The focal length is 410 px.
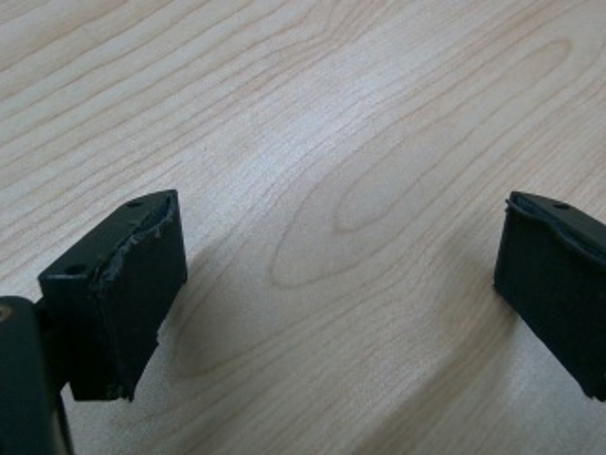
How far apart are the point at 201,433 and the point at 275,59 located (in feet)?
0.352

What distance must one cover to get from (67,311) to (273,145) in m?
0.071

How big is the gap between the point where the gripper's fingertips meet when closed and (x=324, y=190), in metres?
0.007

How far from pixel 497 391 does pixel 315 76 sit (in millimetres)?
100

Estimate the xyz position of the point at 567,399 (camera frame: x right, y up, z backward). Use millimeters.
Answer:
(58, -38, -89)

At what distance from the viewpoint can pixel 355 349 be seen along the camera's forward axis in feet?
0.308

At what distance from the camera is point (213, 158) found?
11.6 cm

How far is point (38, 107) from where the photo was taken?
12.4cm

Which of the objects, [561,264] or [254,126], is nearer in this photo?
[561,264]

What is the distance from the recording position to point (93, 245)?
0.226 feet

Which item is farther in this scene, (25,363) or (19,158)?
(19,158)

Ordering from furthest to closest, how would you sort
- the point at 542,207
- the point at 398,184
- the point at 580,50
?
1. the point at 580,50
2. the point at 398,184
3. the point at 542,207

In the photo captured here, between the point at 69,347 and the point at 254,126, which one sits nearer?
the point at 69,347

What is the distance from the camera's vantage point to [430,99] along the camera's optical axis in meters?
0.124

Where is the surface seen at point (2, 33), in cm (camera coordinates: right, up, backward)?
(-9.9, 6.4, -13.8)

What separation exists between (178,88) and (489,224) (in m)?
0.099

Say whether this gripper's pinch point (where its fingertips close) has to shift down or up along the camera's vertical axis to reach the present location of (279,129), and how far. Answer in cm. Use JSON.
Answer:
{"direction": "up", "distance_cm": 2.4}

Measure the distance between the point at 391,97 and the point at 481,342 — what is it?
74 millimetres

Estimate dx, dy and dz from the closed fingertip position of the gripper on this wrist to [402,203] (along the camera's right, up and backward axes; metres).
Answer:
(0.019, 0.002, -0.002)

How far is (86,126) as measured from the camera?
4.77 inches

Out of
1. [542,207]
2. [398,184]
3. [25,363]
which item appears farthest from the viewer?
[398,184]

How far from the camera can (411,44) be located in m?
0.134

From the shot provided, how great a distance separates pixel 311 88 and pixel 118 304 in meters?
0.088

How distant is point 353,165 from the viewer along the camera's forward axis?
11.4 centimetres

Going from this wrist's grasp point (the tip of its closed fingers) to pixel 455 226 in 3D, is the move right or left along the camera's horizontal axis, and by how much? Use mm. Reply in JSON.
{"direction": "right", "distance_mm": 33}

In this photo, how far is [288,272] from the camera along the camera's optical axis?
10.2cm

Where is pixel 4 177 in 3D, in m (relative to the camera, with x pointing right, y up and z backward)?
(-0.082, 0.014, -0.114)
